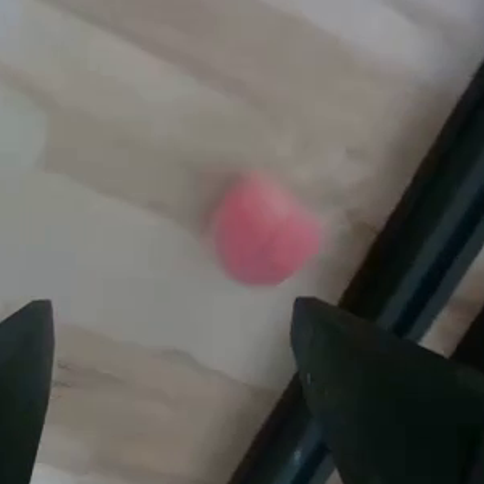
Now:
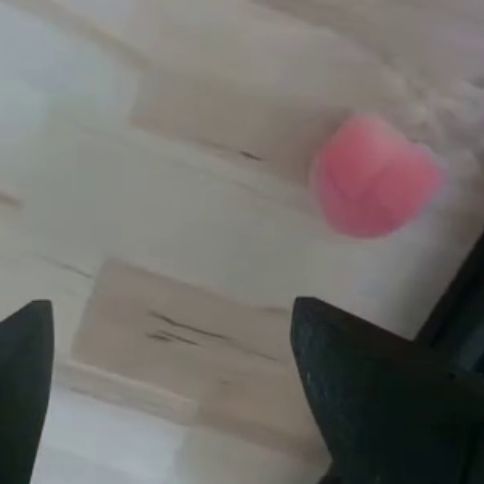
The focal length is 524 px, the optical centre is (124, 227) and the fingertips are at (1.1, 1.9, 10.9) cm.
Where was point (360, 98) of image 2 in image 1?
[252, 159]
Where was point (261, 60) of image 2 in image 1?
[166, 116]
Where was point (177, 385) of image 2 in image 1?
[72, 431]
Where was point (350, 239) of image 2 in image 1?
[245, 289]
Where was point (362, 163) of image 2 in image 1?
[256, 219]
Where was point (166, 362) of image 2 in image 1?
[63, 408]
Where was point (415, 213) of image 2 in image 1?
[301, 264]
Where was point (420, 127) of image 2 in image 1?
[303, 189]
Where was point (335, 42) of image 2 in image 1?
[232, 106]
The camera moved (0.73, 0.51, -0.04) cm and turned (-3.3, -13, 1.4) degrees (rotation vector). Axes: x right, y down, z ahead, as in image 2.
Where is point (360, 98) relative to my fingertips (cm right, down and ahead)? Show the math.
In image 1: (252, 159)
Lens distortion: small, but the shift is too small to rely on once the turn is undone
Depth by eye ≈ 15.1 cm
Right of the camera = (x - centre x) · depth / focal length = (360 - 124) · 15.1 / 524 = 6.8 cm
Down from the camera = (y - centre y) · depth / focal length = (98 - 227) · 15.1 / 524 = -3.7 cm
From the fingertips = (right, down, depth) - fingertips = (6.8, -3.7, 15.1) - (1.1, 1.9, 10.9) = (5.7, -5.6, 4.2) cm
Between the fingers? no
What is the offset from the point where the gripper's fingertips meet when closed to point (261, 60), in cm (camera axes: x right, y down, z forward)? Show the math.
In image 1: (166, 116)
Lens distortion: small
Without the rotation = (166, 116) rotated by (3.3, 13, -1.4) degrees = (288, 76)
Disparity in x = 288 - 261 = 27 px
Pixels from centre = 288 - 124 = 164 px
Depth = (focal length · move right - pixels from centre · move ahead) / disparity = (524 · 0.73 - 164 · (-0.04)) / 27 = (382.52 - (-6.56)) / 27 = 389.08 / 27 = 14.4 cm
Right of the camera = (x - centre x) · depth / focal length = (261 - 124) · 14.4 / 524 = 3.8 cm
Down from the camera = (y - centre y) · depth / focal length = (60 - 227) · 14.4 / 524 = -4.6 cm
From the fingertips = (right, down, depth) - fingertips = (3.8, -4.6, 14.4) - (1.1, 1.9, 10.9) = (2.7, -6.5, 3.5) cm
Between the fingers? no
